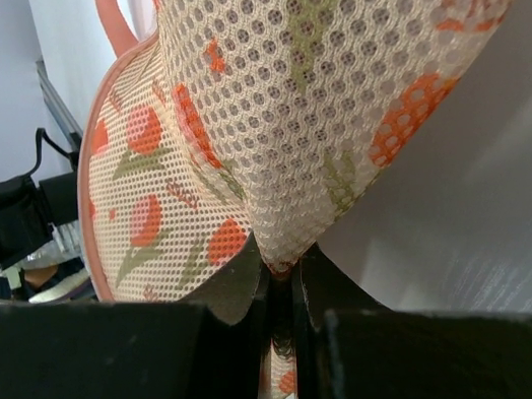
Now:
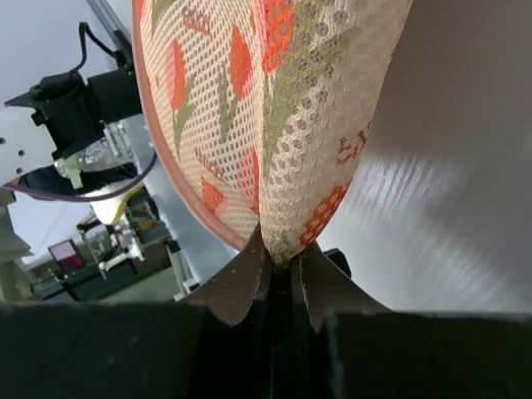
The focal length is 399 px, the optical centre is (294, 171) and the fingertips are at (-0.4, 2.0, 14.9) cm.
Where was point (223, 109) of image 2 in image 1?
[190, 265]
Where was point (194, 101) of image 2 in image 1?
[164, 248]
